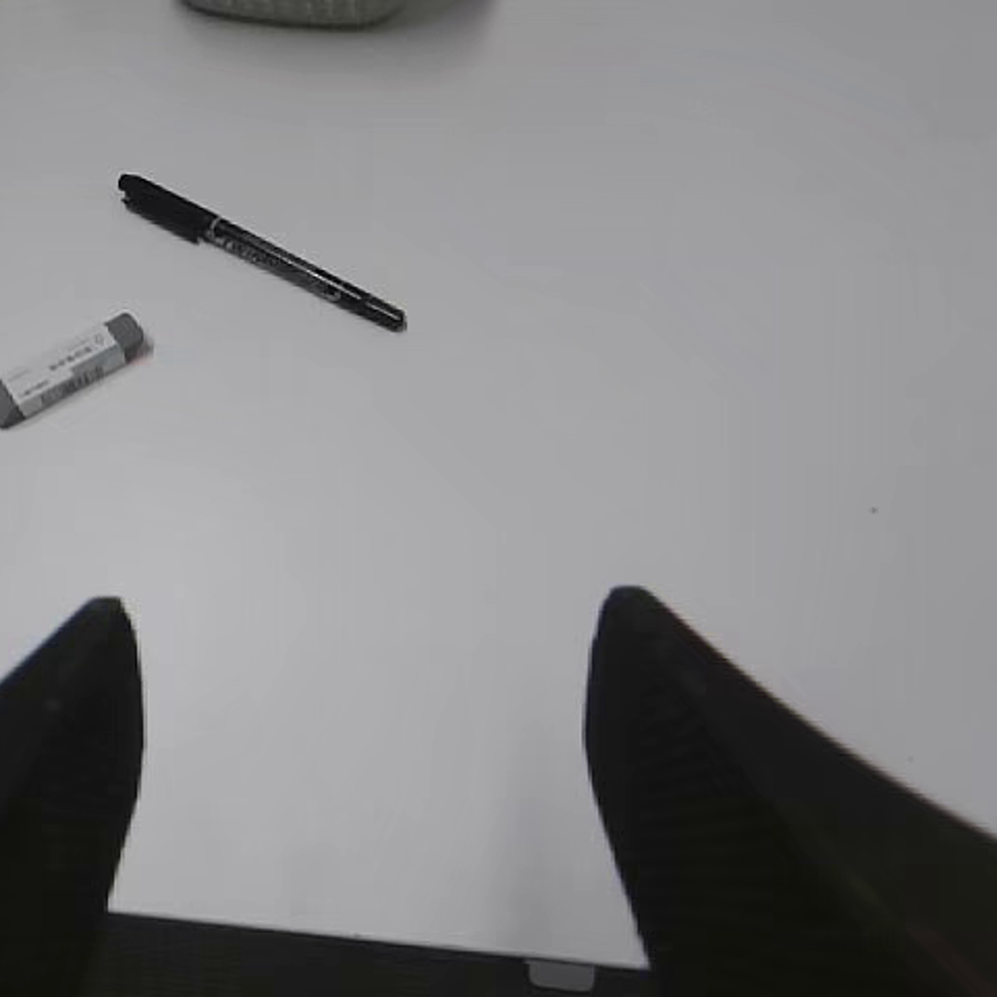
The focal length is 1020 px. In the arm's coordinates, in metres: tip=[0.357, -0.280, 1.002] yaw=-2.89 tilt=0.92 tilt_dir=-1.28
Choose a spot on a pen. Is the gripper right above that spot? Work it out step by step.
Pen: at (260, 254)
Spot straight below the gripper: (392, 881)
Gap right in the picture: about -0.049 m
Gap up in the picture: about 0.239 m
Picture right, in the arm's axes = (cos(yaw), sin(yaw)) = (cos(-2.89), sin(-2.89)) = (-0.969, -0.249)
Picture up, in the arm's axes = (-sin(yaw), cos(yaw)) = (0.249, -0.969)
Move = gap right * picture right + gap up * picture up = -0.049 * (-0.969, -0.249) + 0.239 * (0.249, -0.969) = (0.107, -0.219) m
Goal = tip + move = (0.357, -0.280) + (0.107, -0.219) = (0.464, -0.499) m
Length of the move = sqrt(0.107^2 + (-0.219)^2) = 0.244 m
Lined up (within 0.02 m)? 0.244 >= 0.02, so no
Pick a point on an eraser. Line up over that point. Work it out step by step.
Eraser: at (67, 372)
Spot straight below the gripper: (392, 881)
Gap right in the picture: about -0.119 m
Gap up in the picture: about 0.179 m
Picture right, in the arm's axes = (cos(yaw), sin(yaw)) = (cos(-2.89), sin(-2.89)) = (-0.969, -0.249)
Picture up, in the arm's axes = (-sin(yaw), cos(yaw)) = (0.249, -0.969)
Move = gap right * picture right + gap up * picture up = -0.119 * (-0.969, -0.249) + 0.179 * (0.249, -0.969) = (0.160, -0.144) m
Goal = tip + move = (0.357, -0.280) + (0.160, -0.144) = (0.517, -0.424) m
Length of the move = sqrt(0.160^2 + (-0.144)^2) = 0.215 m
Lined up before moving (within 0.02 m)? 0.215 >= 0.02, so no
